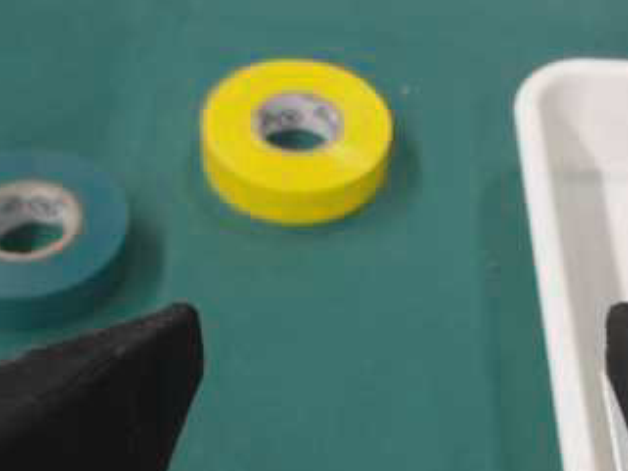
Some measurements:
Q: Say whether point (294, 214) sits closer to the lens than point (492, 466) does. Write 1 for yes and 0 for no.
A: 0
Q: Say whether point (85, 135) sits closer to the lens than point (267, 430) does. Write 1 for yes and 0 for no.
A: 0
Q: Say whether point (435, 98) sits closer to the lens than point (325, 290) does. Write 1 for yes and 0 for no.
A: 0
Q: what depth is point (255, 208) at
In millimetres, please.
A: 477 millimeters.
